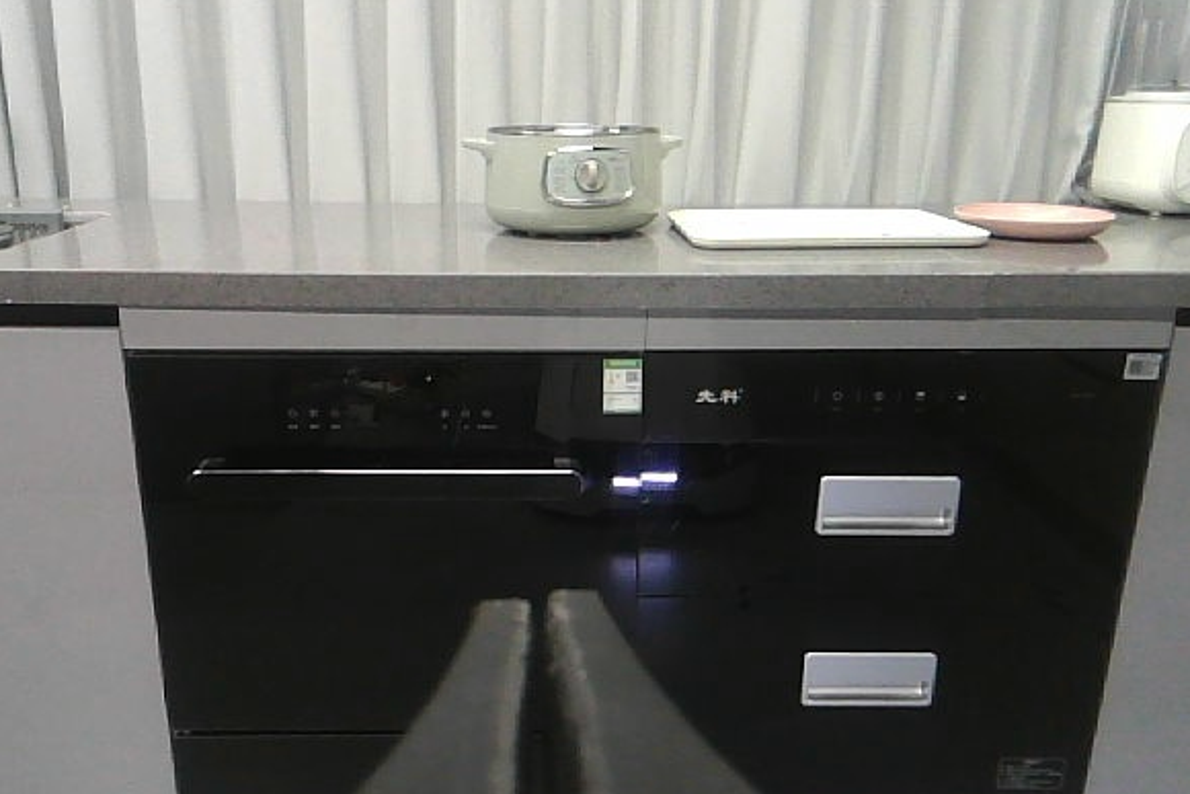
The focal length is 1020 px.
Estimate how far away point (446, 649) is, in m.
1.271
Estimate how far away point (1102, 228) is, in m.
1.315
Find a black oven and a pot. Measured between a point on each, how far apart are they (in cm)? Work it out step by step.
Black oven: at (856, 552), depth ≈ 123.6 cm
Pot: at (569, 179), depth ≈ 129.0 cm
Difference in the image plane ≈ 58.0 cm
Depth difference = 129.0 - 123.6 = 5.4 cm
Total distance = sqrt(difference in the image plane^2 + depth difference^2) = sqrt(58.0^2 + 5.4^2) = 58.3 cm
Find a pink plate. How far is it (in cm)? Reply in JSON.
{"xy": [1016, 220], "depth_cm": 131.4}
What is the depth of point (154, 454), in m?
1.182
